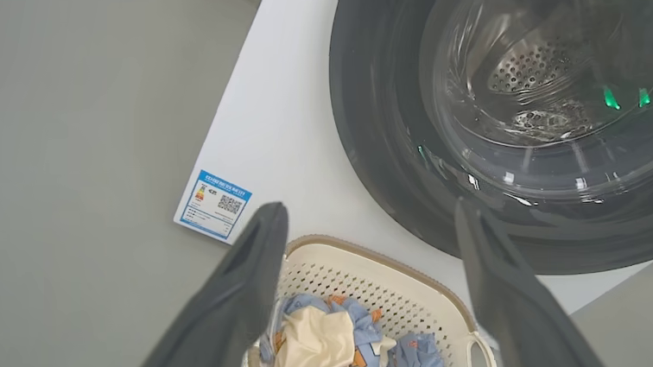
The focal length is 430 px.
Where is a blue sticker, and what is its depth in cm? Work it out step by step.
Pixel: (220, 199)
Edge pixels: (190, 195), (239, 216)
Size in the image = √((239 - 190)² + (216 - 195)²) = 53 px
Physical size ≈ 6.5 cm
Distance = focal length · physical size / size in the image = 430 · 6.5 / 53 = 52.7 cm
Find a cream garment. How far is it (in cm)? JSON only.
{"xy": [316, 351], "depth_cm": 49.6}
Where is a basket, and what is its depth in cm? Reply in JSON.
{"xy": [327, 268], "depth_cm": 56.6}
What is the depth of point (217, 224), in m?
0.561
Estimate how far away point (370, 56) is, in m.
0.388
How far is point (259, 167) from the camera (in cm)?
50.2
